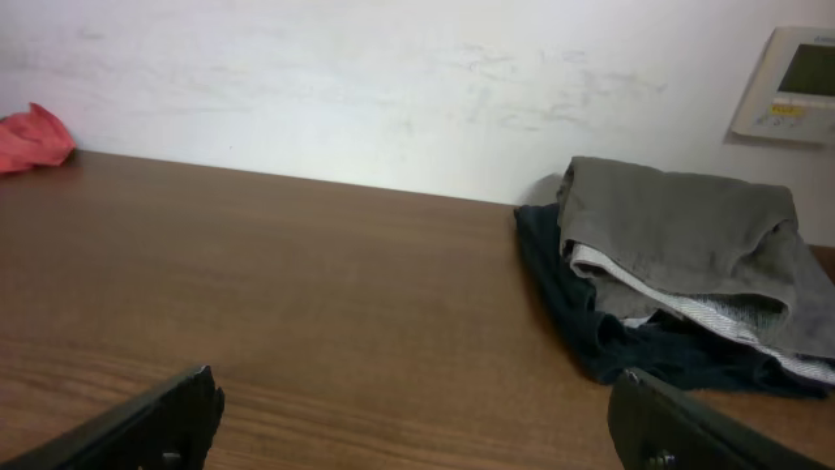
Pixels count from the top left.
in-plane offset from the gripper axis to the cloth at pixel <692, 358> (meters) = 0.221 to the right, then 0.158 down
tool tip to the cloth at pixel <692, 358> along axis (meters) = 0.194
